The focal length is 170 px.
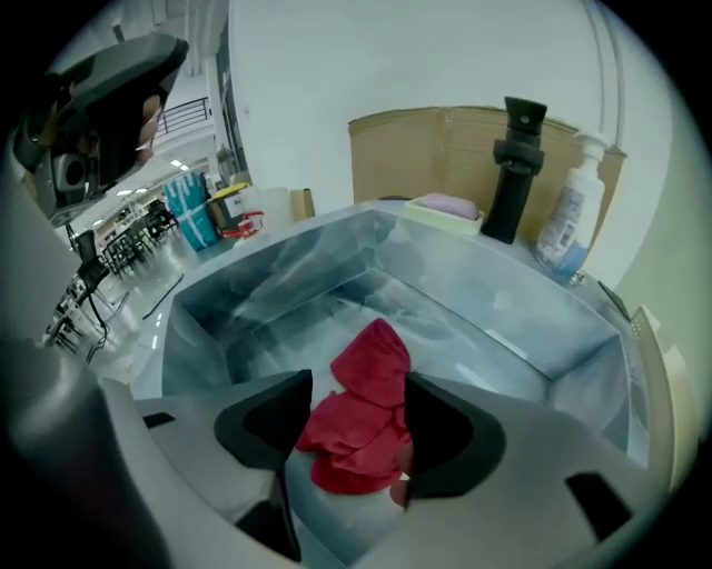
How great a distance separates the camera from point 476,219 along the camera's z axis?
20.0 cm

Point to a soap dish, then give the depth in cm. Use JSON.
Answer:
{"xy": [444, 222], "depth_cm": 21.2}

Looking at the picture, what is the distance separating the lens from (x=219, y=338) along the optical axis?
20.9 cm

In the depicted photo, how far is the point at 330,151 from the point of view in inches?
19.98

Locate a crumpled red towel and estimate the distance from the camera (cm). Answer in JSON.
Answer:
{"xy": [373, 361], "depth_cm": 19.7}

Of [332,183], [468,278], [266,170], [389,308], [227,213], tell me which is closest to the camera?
[468,278]

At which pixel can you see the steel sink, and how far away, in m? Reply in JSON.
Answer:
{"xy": [480, 292], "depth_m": 0.208}

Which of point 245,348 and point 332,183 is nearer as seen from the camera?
point 245,348

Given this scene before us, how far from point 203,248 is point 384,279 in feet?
7.034

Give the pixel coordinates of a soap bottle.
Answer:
(569, 212)

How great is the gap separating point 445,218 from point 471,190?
137 millimetres

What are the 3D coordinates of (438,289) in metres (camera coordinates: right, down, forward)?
(0.138, 0.003, 0.266)

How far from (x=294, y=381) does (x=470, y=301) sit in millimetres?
257

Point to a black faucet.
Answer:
[515, 168]

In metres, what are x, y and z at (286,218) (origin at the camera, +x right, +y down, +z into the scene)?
(-0.415, -0.408, 0.896)

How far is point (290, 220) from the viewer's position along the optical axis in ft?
2.995

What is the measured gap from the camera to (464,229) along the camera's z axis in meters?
0.199

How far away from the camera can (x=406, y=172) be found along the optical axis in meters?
0.343

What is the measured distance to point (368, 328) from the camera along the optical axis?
246 millimetres

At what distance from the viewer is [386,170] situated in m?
0.380

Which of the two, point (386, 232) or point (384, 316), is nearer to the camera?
point (384, 316)

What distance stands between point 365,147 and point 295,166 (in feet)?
1.766
